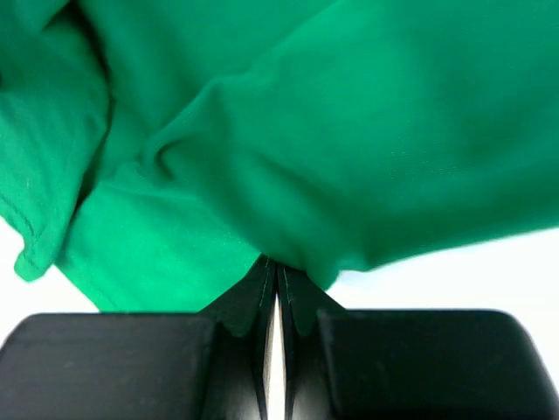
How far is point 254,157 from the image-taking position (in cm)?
12.6

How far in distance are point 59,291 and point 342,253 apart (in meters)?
0.26

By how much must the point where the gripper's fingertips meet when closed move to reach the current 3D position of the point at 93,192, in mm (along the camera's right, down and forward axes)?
(-93, -29, 25)

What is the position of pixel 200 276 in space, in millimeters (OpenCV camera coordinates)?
(-37, 33, 167)

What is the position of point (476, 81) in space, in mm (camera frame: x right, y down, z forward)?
(54, -34, 93)

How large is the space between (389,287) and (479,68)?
87 millimetres

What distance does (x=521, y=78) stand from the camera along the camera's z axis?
3.44 inches

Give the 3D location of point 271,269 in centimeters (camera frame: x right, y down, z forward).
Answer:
(-0.2, 2.2, 12.6)

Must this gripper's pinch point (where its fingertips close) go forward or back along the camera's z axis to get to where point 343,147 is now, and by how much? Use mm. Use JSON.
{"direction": "back", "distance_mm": 36}

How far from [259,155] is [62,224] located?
135 millimetres

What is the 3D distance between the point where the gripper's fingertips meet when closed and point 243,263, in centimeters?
1.5

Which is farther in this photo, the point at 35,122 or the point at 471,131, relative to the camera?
the point at 35,122

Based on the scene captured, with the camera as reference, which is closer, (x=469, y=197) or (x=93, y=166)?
(x=469, y=197)

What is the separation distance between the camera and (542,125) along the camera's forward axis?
8.9 centimetres

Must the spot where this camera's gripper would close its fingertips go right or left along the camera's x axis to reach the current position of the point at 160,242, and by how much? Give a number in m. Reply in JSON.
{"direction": "left", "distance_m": 0.058}

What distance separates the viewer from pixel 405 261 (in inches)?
5.06

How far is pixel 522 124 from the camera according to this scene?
91 millimetres

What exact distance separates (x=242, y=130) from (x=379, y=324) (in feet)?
0.33

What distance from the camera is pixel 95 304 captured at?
24.4 centimetres

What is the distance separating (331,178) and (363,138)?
0.02 m

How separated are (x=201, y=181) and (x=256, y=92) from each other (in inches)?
1.68

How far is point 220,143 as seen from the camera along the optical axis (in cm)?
12.9

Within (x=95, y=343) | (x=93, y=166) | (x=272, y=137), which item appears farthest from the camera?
(x=93, y=166)

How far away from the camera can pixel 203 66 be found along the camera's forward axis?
0.12m

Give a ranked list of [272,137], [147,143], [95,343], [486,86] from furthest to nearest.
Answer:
[147,143] → [272,137] → [486,86] → [95,343]

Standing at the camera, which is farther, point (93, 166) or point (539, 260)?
point (93, 166)

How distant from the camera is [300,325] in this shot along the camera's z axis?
0.230 feet
